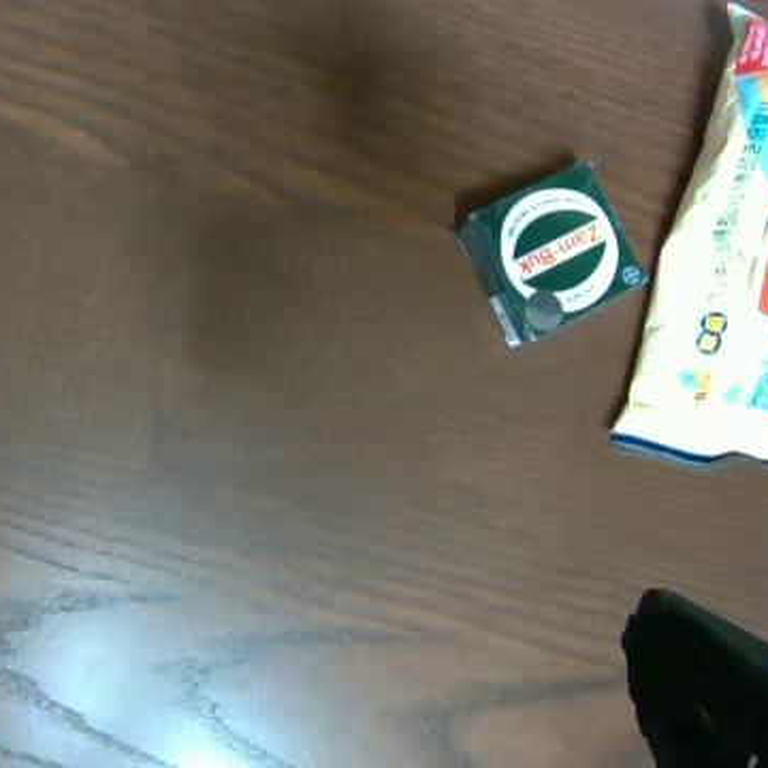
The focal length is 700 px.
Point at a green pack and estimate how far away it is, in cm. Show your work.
Position in the image: (547, 246)
Edges: (485, 285), (615, 221)
Span in the image = √((615 - 485)² + (285 - 221)²) = 145 px
Physical span ≈ 6.5 cm
Depth = focal length · physical span / span in the image = 700 · 6.5 / 145 = 31.4 cm
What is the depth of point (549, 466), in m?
0.33
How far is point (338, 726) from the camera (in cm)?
30.6
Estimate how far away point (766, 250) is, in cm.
29.7
